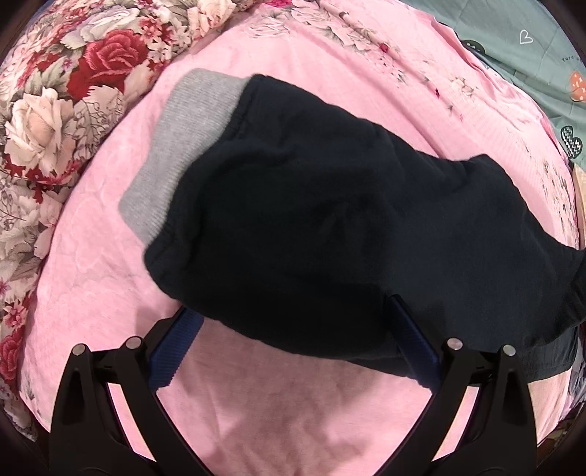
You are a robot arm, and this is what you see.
distance from camera to the point at column 260, row 163? Roughly is fine.
Approximately 10 centimetres

Find the depth of the point at column 202, row 349. Roughly is fine.
Approximately 10 centimetres

Let me know the depth of the point at column 476, row 218. Roughly is fine.
Approximately 13 centimetres

Depth reading at the point at column 358, row 280? Roughly is fine.
Approximately 11 centimetres

What is the Euclidean distance between the point at column 358, row 280 and the point at column 260, row 163? Roughly is fine.
Approximately 7 centimetres

Give me the direct distance from the point at column 476, row 218 to the point at column 354, row 334. Roughly is fine.
Approximately 13 centimetres

